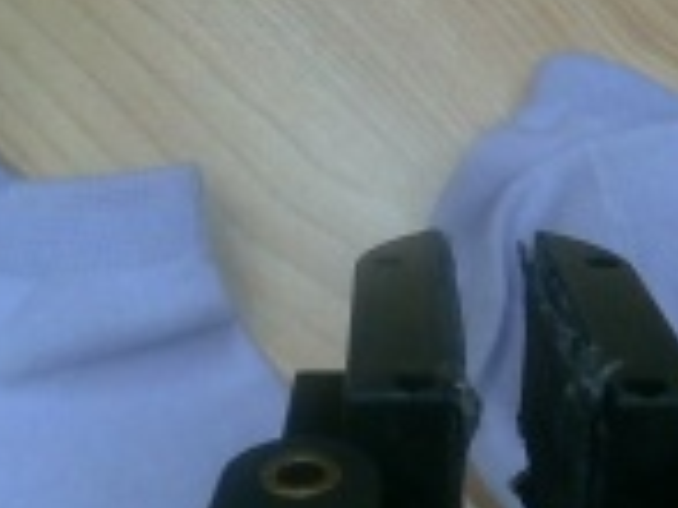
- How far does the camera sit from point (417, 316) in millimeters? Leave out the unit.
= 89
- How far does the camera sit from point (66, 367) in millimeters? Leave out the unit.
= 164
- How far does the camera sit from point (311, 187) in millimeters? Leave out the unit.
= 186
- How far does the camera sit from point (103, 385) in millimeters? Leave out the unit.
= 165
